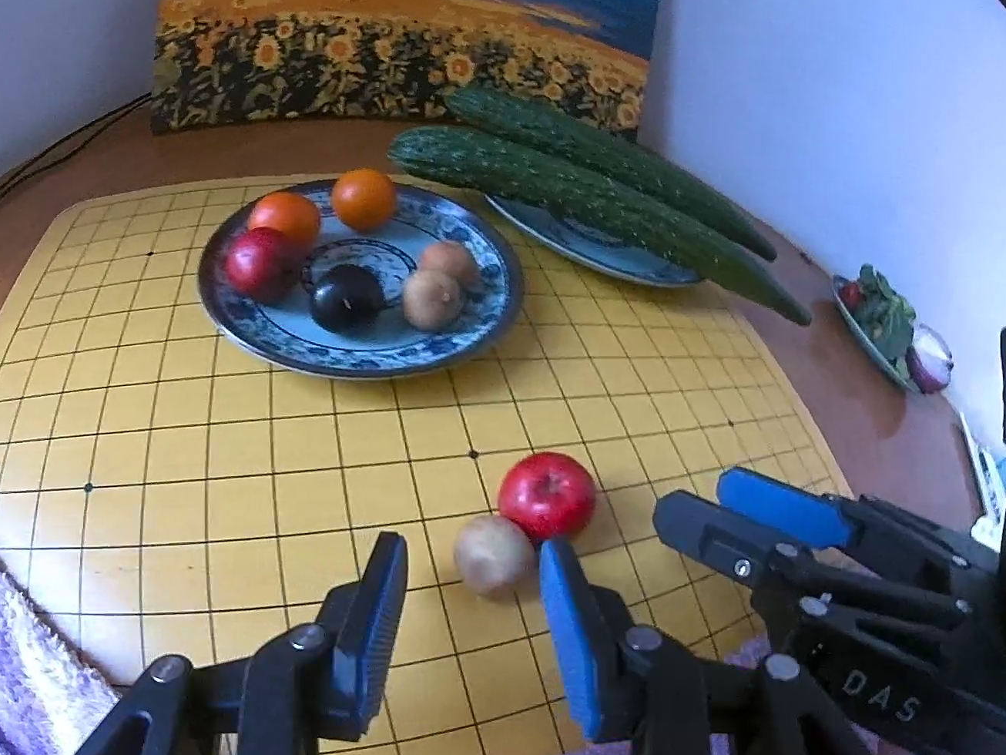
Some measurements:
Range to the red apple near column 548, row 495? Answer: 13.7 centimeters
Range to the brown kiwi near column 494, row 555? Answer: 12.8 centimeters
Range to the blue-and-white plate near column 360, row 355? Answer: 17.8 centimeters
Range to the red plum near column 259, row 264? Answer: 16.3 centimeters
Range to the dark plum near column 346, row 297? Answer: 16.9 centimeters
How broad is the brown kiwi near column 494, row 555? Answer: 2.4 centimeters
